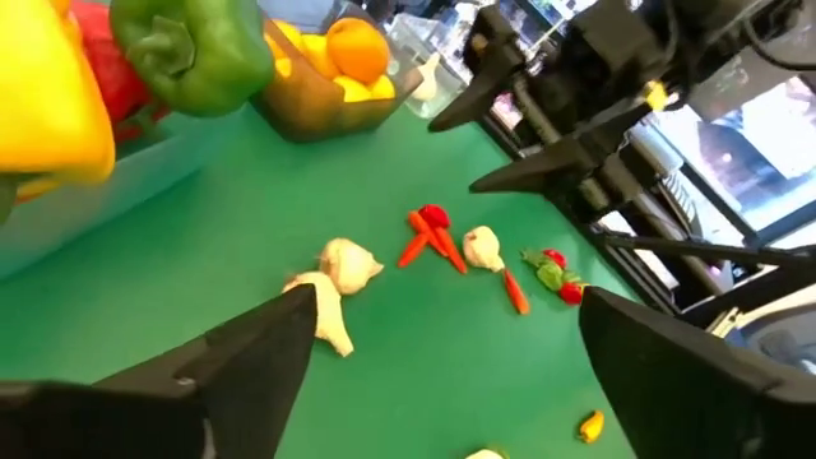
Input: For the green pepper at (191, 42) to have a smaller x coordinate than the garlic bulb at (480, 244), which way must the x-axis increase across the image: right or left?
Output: right
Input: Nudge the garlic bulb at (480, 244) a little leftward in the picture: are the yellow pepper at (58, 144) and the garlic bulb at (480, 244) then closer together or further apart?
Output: closer together
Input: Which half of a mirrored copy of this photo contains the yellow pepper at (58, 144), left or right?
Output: right
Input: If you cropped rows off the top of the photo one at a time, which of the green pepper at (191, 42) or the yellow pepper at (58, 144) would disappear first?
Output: the green pepper
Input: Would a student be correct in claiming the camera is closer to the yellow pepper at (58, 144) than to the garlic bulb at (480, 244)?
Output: yes
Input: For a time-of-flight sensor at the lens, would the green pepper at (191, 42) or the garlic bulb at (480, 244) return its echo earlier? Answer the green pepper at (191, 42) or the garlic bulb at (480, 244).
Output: the green pepper
